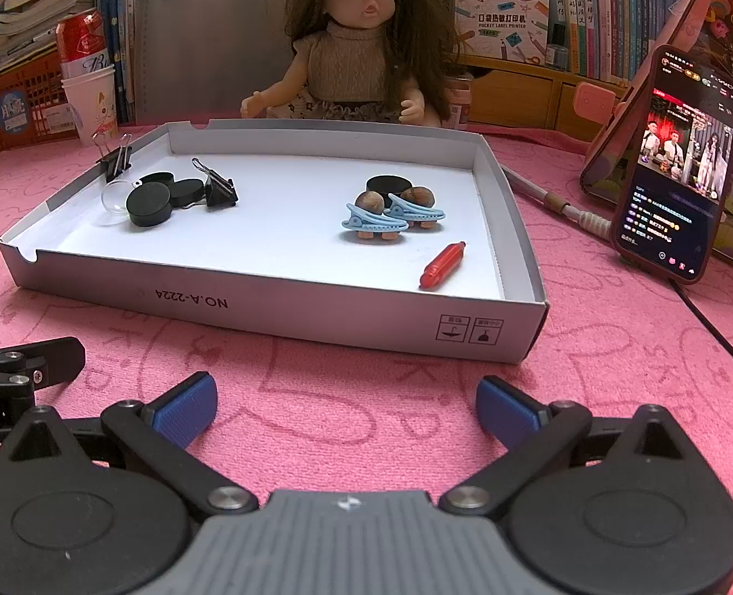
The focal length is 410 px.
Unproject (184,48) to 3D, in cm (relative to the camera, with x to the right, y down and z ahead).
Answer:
(-23.6, -32.4, 42.3)

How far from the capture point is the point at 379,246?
243mm

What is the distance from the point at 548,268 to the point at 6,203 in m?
0.496

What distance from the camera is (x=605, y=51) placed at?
39.0cm

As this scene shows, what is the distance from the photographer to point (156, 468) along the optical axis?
61 mm

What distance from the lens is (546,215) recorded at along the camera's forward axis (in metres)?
0.292

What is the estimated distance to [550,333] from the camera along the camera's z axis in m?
0.193

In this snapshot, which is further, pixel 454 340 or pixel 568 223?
pixel 568 223

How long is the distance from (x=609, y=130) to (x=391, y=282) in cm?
24.4

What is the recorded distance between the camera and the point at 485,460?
5.52 inches

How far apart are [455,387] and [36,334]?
21.6 centimetres

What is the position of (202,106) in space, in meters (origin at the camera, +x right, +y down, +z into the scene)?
(-0.209, -0.244, 0.455)

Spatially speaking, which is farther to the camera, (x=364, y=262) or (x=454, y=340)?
(x=364, y=262)

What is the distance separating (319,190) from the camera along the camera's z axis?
11.72 inches

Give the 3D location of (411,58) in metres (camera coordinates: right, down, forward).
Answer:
(0.047, -0.236, 0.355)

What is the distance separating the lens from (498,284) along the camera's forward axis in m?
0.219

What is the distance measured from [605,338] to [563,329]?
2.5 centimetres

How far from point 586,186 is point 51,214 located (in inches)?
16.59

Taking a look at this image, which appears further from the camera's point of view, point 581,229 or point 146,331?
point 581,229

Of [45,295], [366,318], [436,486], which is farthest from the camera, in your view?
[45,295]

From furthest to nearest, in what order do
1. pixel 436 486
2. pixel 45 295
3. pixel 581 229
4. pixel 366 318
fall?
pixel 581 229
pixel 45 295
pixel 366 318
pixel 436 486

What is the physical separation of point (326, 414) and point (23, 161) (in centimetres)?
57.5

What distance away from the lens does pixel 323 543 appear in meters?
0.047
